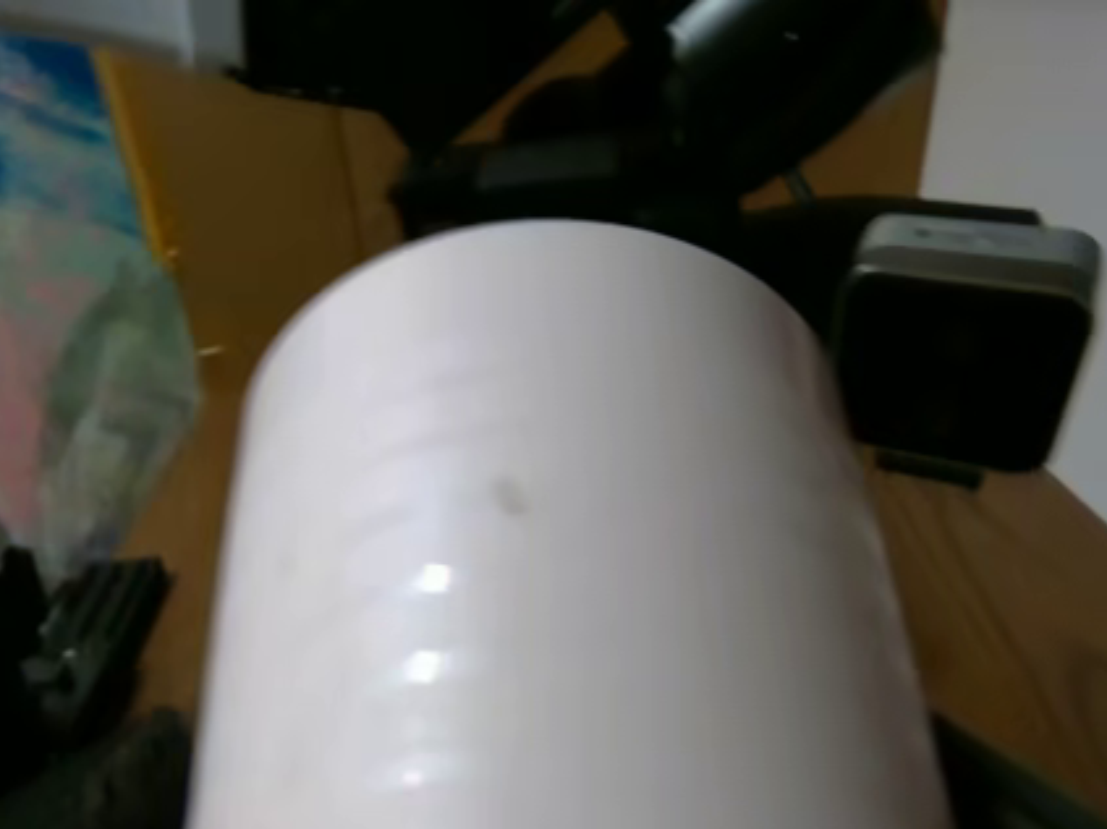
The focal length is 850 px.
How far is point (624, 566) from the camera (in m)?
0.072
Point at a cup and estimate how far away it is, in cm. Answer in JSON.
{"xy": [556, 602], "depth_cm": 7.0}
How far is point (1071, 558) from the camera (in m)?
0.614
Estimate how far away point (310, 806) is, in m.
0.065
